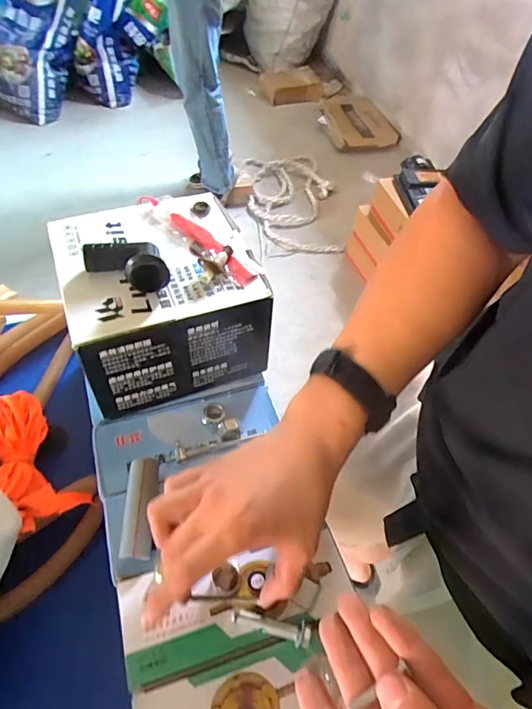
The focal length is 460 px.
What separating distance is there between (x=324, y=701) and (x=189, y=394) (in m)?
0.303

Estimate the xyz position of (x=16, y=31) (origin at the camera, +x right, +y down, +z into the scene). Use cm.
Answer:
(-116.4, -150.9, 215.3)

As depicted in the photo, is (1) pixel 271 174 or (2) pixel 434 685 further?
(1) pixel 271 174

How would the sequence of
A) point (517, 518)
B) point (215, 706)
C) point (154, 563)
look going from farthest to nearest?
1. point (154, 563)
2. point (215, 706)
3. point (517, 518)

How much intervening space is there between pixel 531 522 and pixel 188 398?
1.044ft

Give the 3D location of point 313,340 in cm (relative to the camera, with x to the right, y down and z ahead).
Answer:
(17.5, -5.3, 169.6)

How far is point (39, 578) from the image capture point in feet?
1.613

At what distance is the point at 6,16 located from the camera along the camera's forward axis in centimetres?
205.7

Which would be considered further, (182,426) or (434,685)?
(182,426)

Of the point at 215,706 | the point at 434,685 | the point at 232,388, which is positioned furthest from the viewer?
the point at 232,388

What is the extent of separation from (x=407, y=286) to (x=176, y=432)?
258mm

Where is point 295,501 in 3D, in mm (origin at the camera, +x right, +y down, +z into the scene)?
(20, 100, 314)

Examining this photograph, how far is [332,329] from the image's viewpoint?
1763 millimetres

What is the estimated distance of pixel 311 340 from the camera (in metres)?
1.693

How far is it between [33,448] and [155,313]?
0.282m

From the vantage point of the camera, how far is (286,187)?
94.45 inches

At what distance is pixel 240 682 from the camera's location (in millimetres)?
328

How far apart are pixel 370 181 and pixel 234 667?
2.677m

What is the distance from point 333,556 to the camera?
0.386 meters

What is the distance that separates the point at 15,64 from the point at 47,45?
0.621ft

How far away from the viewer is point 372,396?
352mm

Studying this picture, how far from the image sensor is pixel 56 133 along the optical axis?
240.6cm

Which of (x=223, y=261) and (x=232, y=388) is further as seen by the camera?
(x=232, y=388)
